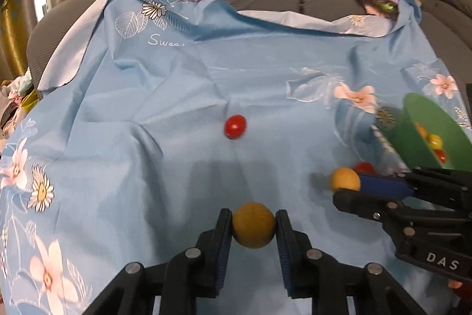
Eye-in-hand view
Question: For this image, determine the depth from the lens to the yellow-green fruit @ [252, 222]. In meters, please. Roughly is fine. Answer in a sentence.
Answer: In camera coordinates, the yellow-green fruit @ [252, 222] has a depth of 0.10 m.

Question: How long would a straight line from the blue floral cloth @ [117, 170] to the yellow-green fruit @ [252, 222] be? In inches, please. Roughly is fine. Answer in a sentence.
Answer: distance from the blue floral cloth @ [117, 170] to the yellow-green fruit @ [252, 222] is roughly 6 in

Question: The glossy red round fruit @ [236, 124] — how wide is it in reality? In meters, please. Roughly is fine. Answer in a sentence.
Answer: A grasp on the glossy red round fruit @ [236, 124] requires a jaw opening of about 0.02 m.

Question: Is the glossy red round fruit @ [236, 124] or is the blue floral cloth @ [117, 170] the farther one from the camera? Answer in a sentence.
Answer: Between the glossy red round fruit @ [236, 124] and the blue floral cloth @ [117, 170], the greater distance from the camera belongs to the glossy red round fruit.

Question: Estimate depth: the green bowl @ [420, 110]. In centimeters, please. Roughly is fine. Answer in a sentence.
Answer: The z-distance from the camera to the green bowl @ [420, 110] is 26 cm.

